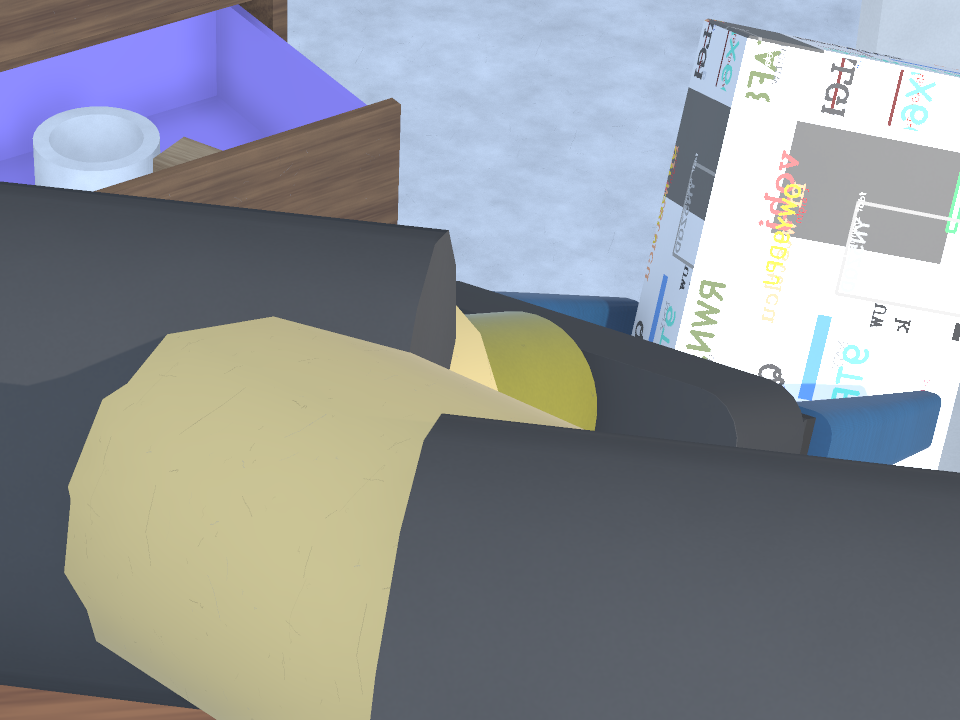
- closer to viewer the surface at (859,266) vs the surface at (188,195): the surface at (859,266)
- the surface at (281,471) / the surface at (944,297) distance: 14 inches
- the surface at (944,297) depth from viewpoint: 31 inches
- depth at the surface at (109,172): 92 inches
- less depth (the surface at (827,443) vs the surface at (491,98)): the surface at (827,443)
- d(the surface at (491,98), the surface at (188,195)): 27 inches
